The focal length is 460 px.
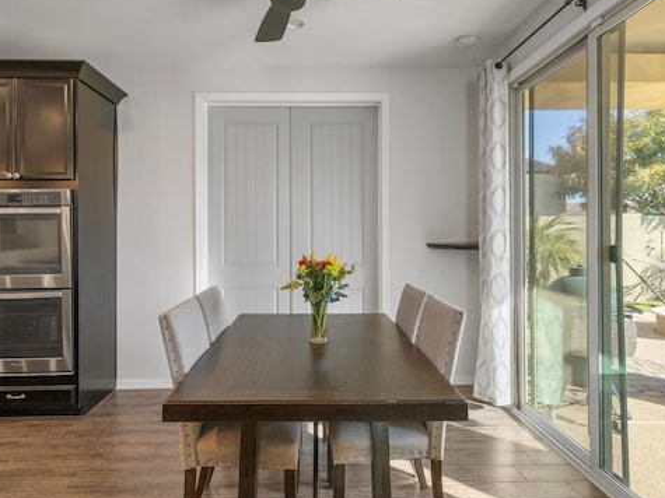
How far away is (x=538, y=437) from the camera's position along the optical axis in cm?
285

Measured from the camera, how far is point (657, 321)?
6.52 ft

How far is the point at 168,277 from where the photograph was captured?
3.67 metres

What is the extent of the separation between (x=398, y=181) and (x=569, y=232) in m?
1.43

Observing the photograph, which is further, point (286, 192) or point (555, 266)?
point (286, 192)

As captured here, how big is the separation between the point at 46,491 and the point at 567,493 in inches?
99.5

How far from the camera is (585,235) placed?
2.46m

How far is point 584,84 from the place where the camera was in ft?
8.37

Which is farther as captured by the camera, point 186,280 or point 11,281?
point 186,280

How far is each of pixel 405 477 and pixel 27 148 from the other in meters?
3.11

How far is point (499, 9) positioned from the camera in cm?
287

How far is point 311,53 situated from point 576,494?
10.5 feet

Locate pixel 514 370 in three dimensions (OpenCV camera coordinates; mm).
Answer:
(1307, 877, 3354)

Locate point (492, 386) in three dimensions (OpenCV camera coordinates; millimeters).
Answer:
(1131, 985, 3304)

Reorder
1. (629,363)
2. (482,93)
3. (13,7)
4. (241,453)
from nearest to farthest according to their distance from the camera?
(241,453) → (629,363) → (13,7) → (482,93)

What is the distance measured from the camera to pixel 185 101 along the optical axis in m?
3.68

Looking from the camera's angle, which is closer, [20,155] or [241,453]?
[241,453]

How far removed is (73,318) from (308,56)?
255cm

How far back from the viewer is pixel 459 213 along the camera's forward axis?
3.81m

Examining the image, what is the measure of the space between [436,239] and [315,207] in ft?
3.38

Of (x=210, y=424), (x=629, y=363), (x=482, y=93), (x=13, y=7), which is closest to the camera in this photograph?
(x=210, y=424)

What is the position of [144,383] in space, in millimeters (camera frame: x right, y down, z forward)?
(-1541, 1108, 3672)

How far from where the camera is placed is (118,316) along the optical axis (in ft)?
12.0
